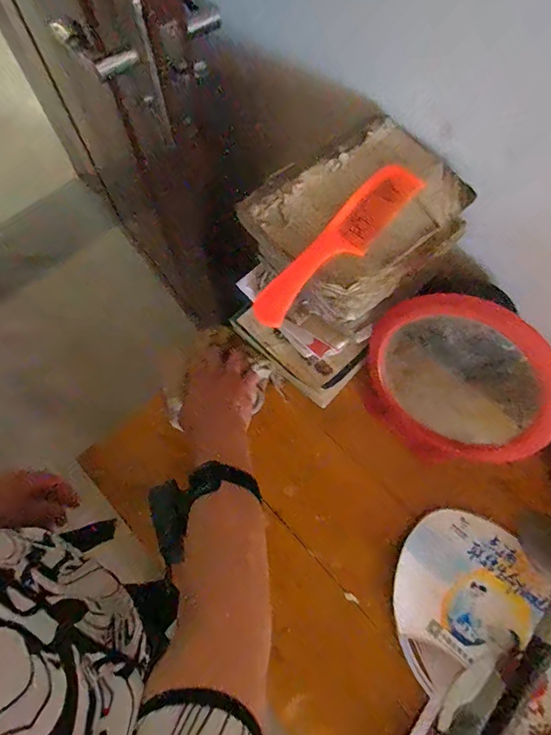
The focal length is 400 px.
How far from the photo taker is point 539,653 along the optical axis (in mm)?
409

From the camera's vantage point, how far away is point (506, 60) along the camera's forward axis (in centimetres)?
62.2

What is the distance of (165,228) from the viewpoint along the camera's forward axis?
0.58m

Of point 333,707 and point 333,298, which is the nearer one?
point 333,298

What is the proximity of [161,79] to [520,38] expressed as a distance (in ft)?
1.77

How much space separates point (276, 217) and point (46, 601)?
35.9 centimetres

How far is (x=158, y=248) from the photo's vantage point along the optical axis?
0.58 metres

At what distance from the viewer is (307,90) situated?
0.51 metres

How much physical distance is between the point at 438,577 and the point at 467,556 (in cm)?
4.5

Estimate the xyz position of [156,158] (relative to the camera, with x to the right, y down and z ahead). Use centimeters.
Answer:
(-15.2, -26.8, 51.7)

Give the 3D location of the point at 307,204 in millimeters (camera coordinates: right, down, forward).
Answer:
(32, -162, 402)

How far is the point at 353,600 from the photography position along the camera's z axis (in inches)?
18.45

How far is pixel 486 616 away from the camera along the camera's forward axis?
18.29 inches

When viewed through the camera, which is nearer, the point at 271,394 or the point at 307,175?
the point at 307,175

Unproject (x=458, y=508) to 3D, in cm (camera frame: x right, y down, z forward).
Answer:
(22.9, 17.6, 50.5)

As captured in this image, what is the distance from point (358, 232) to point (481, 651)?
0.47 metres

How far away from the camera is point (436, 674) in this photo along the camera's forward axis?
1.450 feet

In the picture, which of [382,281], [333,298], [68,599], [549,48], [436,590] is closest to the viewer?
[68,599]

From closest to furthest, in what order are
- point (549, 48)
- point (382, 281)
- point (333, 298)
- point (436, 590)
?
point (333, 298) < point (382, 281) < point (436, 590) < point (549, 48)

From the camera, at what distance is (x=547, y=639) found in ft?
1.35

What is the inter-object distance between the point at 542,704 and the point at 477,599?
113 millimetres

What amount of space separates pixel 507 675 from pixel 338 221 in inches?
19.57

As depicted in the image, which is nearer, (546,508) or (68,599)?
(68,599)
